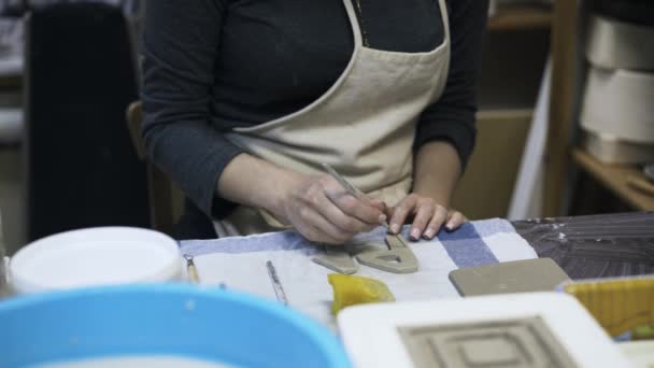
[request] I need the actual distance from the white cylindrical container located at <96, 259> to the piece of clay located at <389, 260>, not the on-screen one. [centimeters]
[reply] ~43.5 cm
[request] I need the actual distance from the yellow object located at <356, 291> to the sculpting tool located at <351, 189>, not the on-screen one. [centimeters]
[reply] ~21.9 cm
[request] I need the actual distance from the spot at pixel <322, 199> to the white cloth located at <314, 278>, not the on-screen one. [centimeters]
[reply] ~13.6 cm
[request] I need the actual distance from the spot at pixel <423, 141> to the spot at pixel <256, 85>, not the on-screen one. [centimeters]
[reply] ~37.0 cm
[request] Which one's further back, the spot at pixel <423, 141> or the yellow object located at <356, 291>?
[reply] The spot at pixel <423, 141>
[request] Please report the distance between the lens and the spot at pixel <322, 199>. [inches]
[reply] ~66.9 in
